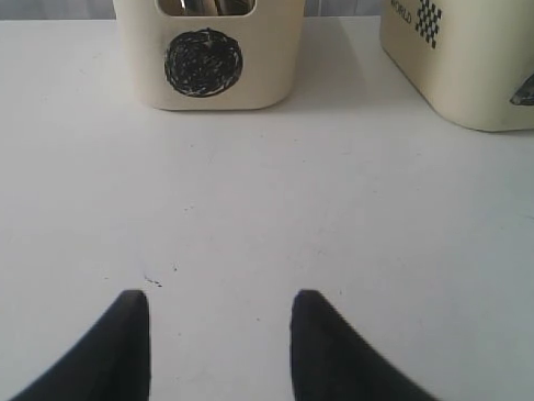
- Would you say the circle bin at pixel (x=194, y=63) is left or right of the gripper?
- Left for the circle bin at pixel (x=194, y=63).
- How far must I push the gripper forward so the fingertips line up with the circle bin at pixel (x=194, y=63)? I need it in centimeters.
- 36.6 cm in the pointing direction.
